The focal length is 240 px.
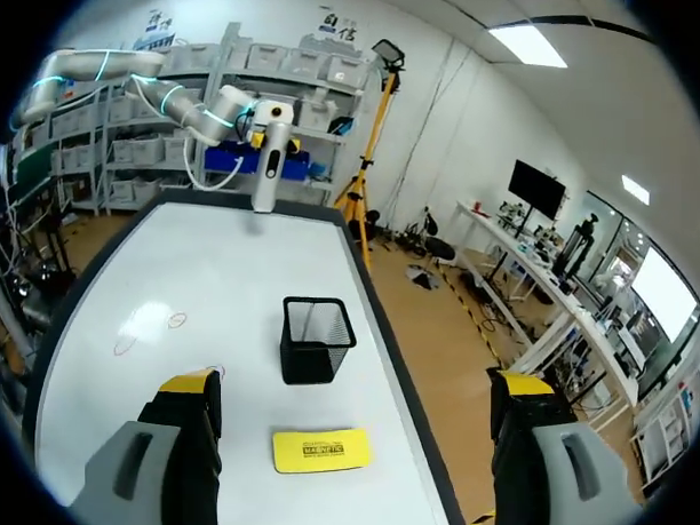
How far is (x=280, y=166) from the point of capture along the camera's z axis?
0.425 m

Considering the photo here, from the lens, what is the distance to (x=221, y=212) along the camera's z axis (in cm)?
61.1

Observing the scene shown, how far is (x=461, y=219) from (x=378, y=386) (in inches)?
120.92

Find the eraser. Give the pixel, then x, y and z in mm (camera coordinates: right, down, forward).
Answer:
(321, 450), at (-32, 204, 203)

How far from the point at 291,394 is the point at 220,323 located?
158mm

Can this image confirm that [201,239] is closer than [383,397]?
No

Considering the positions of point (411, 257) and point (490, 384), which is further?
point (411, 257)

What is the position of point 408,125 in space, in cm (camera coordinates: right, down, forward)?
(60.4, -144.2, 218.1)

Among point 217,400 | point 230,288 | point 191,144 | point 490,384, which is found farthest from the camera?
point 191,144

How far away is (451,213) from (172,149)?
3.175 metres

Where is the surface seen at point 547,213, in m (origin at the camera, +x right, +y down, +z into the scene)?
(1.782, -0.468, 1.614)

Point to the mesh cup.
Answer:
(317,337)

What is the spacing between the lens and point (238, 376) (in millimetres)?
272

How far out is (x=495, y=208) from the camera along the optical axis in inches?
119.23

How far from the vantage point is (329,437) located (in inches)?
8.63

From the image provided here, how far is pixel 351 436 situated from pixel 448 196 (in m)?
3.010

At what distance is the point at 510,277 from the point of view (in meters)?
3.031

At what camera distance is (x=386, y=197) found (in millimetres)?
2616

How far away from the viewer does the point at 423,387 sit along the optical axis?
1210 mm
